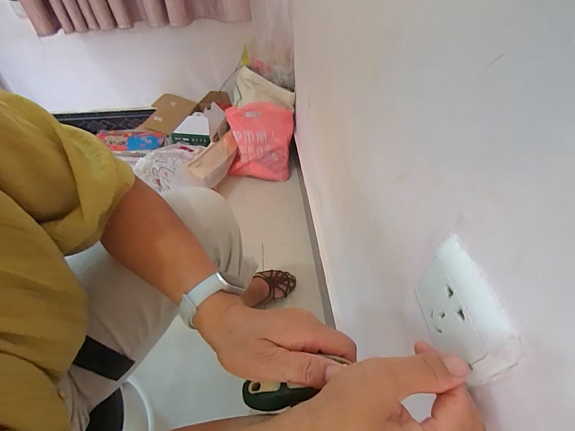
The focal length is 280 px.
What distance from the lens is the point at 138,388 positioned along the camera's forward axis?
1.880 feet

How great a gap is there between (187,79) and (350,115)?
2.274 feet

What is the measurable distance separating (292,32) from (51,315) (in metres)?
0.99

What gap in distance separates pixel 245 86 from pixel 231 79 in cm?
14.1

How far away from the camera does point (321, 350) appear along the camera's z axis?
21.5cm

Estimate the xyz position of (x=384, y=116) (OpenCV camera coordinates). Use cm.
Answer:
(35.2, -35.8, 102.8)

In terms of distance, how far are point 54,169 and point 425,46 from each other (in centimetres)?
87.4

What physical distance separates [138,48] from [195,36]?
0.24 m

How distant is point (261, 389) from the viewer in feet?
0.73

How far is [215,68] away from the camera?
1.15 meters

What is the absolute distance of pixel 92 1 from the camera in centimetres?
84.1

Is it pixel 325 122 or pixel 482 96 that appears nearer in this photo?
pixel 482 96

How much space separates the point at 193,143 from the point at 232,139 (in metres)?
0.15

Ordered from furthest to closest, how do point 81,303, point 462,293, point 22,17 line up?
point 22,17
point 81,303
point 462,293

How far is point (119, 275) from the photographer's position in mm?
358

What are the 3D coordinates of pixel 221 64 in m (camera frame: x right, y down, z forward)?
(-0.262, -0.603, 1.131)

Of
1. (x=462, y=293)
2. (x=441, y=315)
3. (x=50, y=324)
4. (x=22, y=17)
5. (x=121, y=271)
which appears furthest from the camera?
(x=22, y=17)

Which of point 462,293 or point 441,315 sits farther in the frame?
point 441,315

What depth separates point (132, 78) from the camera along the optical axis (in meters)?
1.17

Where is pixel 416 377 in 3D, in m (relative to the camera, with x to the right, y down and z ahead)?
(0.076, 0.095, 0.167)

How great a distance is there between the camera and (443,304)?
0.21 meters

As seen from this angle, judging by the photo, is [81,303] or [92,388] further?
[92,388]

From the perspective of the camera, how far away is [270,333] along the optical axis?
8.66 inches
